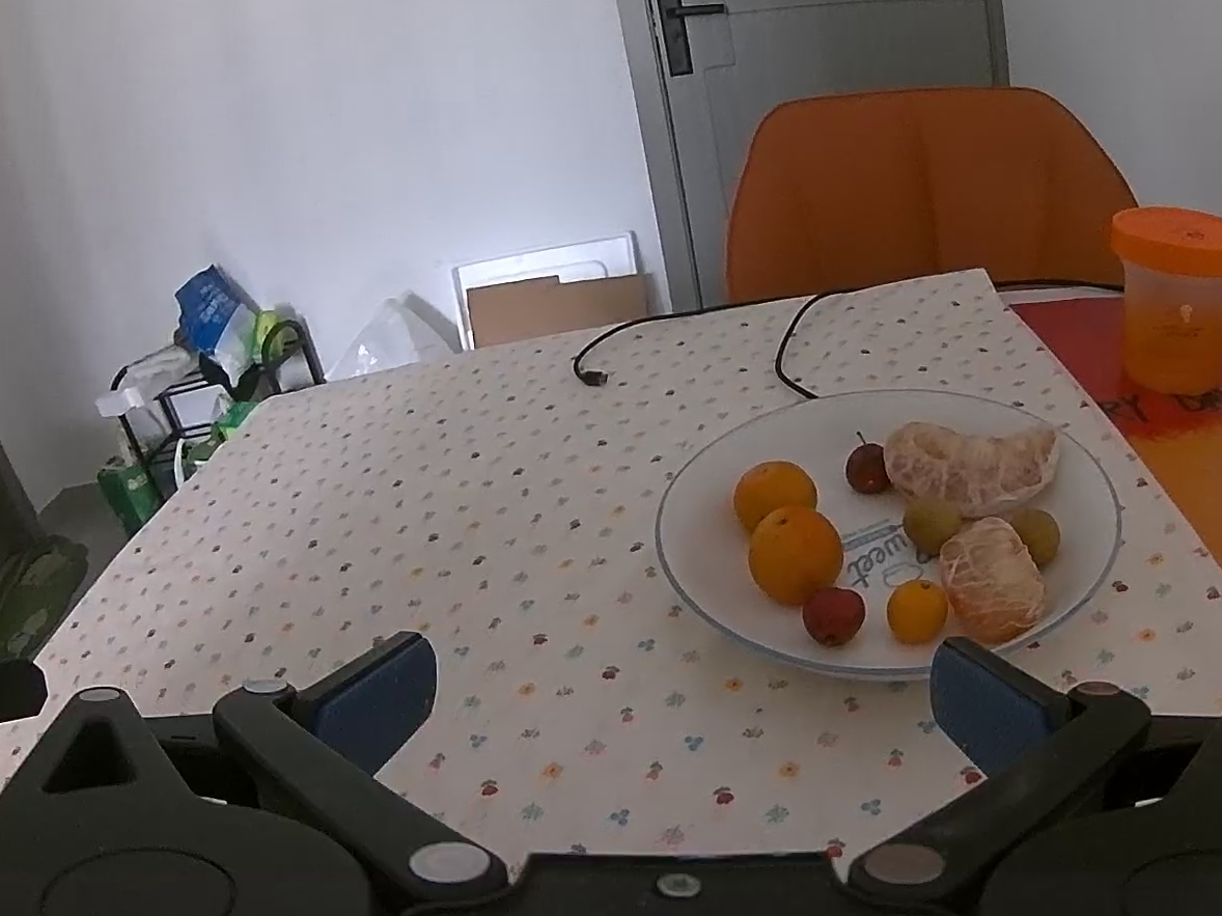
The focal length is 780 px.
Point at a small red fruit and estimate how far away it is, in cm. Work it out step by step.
Pixel: (832, 614)
Opposite edges: (812, 636), (856, 592)
Apparent span = sqrt((856 - 812)^2 + (636 - 592)^2) = 62 px
True span: about 2.5 cm
Distance from the camera = focal length * true span / apparent span = 780 * 2.5 / 62 = 31.5 cm
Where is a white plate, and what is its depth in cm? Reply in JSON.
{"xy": [699, 535], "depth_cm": 35.5}
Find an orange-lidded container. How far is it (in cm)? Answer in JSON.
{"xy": [1184, 258], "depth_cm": 39.3}
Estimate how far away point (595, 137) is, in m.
1.712
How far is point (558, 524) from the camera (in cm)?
43.1
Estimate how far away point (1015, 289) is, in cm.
64.2
